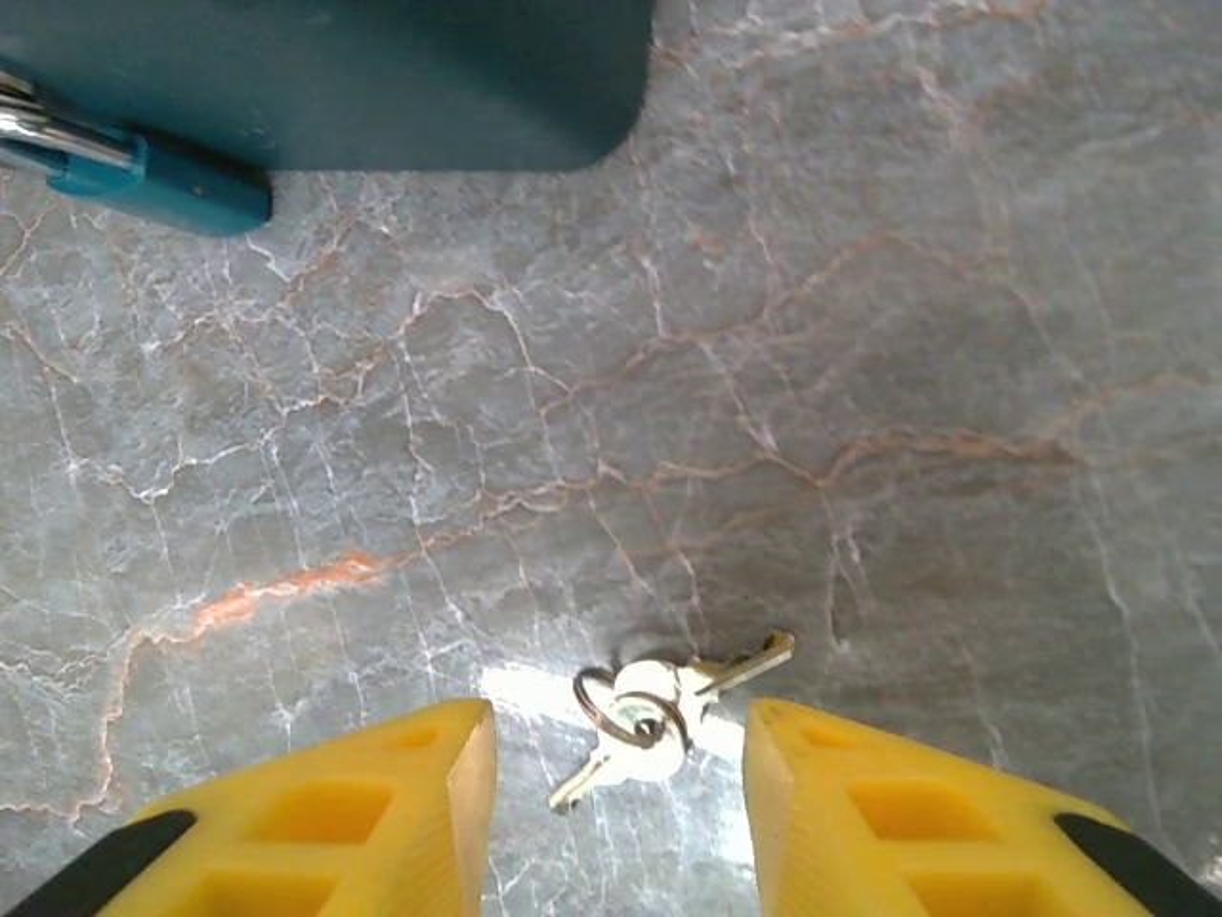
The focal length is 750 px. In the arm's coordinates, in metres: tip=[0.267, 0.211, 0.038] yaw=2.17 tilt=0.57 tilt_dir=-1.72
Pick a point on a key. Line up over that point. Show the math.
Key: pixel (669, 711)
Going straight down, the gripper lands at: (683, 674)
Error right in the image ≈ -0.002 m
Error up in the image ≈ -0.006 m
Image right, in the arm's axes = (cos(yaw), sin(yaw)) = (cos(2.17), sin(2.17)) = (-0.564, 0.826)
Image up, in the arm's axes = (-sin(yaw), cos(yaw)) = (-0.826, -0.564)
Move = error right × image right + error up × image up = -0.002 × (-0.564, 0.826) + (-0.006) × (-0.826, -0.564) = (0.006, 0.002) m
Goal = tip + move = (0.267, 0.211) + (0.006, 0.002) = (0.273, 0.213) m
Distance to move = √(0.006² + 0.002²) = 0.006 m
Lined up already (within 0.02 m)? 0.006 < 0.02, so yes
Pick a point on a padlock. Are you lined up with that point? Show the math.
Padlock: pixel (163, 186)
Going straight down, the gripper lands at: (683, 674)
Error right in the image ≈ -0.081 m
Error up in the image ≈ 0.076 m
Image right, in the arm's axes = (cos(yaw), sin(yaw)) = (cos(2.17), sin(2.17)) = (-0.564, 0.826)
Image up, in the arm's axes = (-sin(yaw), cos(yaw)) = (-0.826, -0.564)
Move = error right × image right + error up × image up = -0.081 × (-0.564, 0.826) + 0.076 × (-0.826, -0.564) = (-0.017, -0.110) m
Goal = tip + move = (0.267, 0.211) + (-0.017, -0.110) = (0.250, 0.101) m
Distance to move = √((-0.017)² + (-0.110)²) = 0.111 m
Lined up (within 0.02 m)? 0.111 ≥ 0.02, so no
